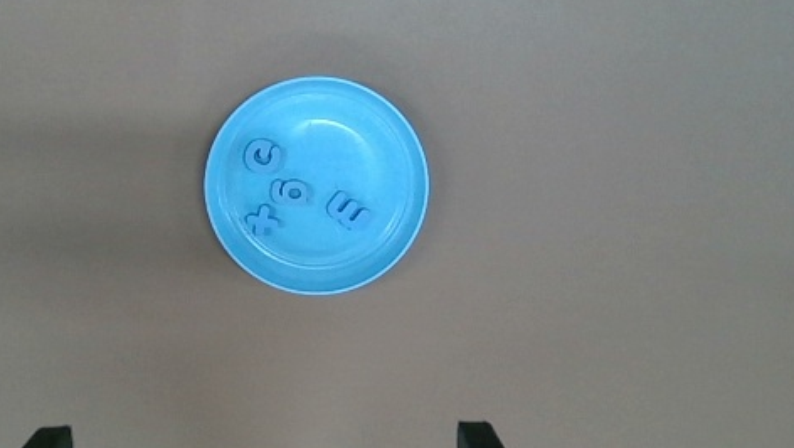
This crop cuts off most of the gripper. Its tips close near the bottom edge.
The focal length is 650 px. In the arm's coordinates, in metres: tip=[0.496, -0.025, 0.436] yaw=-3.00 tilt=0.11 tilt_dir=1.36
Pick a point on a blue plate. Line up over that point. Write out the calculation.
Blue plate: at (317, 165)
Spot straight below the gripper: (309, 156)
Error right in the picture ≈ 0.006 m
Error up in the picture ≈ -0.009 m
Picture right, in the arm's axes = (cos(yaw), sin(yaw)) = (cos(-3.00), sin(-3.00)) = (-0.990, -0.141)
Picture up, in the arm's axes = (-sin(yaw), cos(yaw)) = (0.141, -0.990)
Move = error right · picture right + error up · picture up = 0.006 · (-0.990, -0.141) + (-0.009) · (0.141, -0.990) = (-0.007, 0.008) m
New position = tip + move = (0.496, -0.025) + (-0.007, 0.008) = (0.489, -0.017) m
Length of the move = √((-0.007)² + 0.008²) = 0.011 m
Lined up before moving (within 0.02 m)? 0.011 < 0.02, so yes
